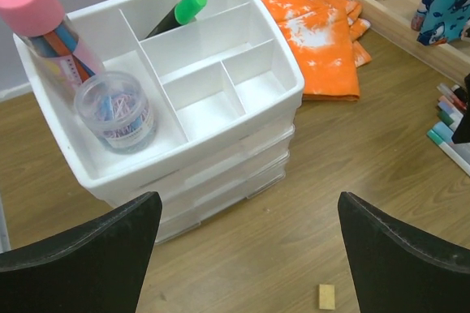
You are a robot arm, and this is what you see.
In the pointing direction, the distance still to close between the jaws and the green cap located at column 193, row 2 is 22.1 centimeters.
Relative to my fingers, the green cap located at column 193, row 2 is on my left.
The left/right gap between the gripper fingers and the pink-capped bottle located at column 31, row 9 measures 16.5 centimeters left.
